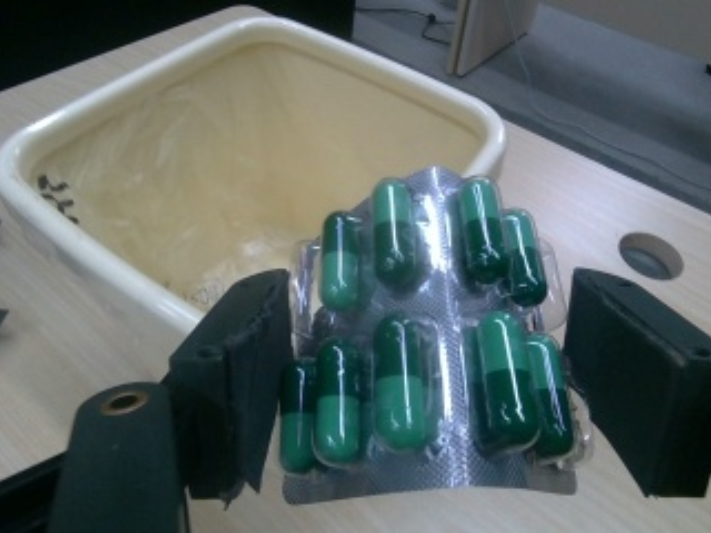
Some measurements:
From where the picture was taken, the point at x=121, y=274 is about 0.153 meters away.
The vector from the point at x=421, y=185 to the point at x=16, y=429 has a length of 0.274 meters.
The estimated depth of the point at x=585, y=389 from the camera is 0.089 meters.
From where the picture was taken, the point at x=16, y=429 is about 0.268 meters away.
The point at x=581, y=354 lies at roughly 0.090 meters from the camera.
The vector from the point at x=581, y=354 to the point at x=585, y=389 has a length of 0.007 meters.
